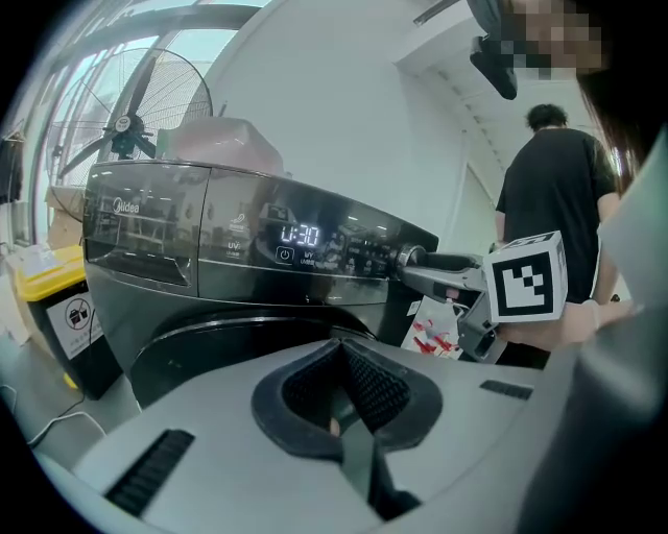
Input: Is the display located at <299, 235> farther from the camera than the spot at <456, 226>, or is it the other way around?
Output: the spot at <456, 226>
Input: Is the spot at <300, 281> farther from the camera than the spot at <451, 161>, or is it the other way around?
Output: the spot at <451, 161>
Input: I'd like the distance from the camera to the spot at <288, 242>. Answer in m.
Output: 0.152m
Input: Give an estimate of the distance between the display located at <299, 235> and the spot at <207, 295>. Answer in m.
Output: 0.113m
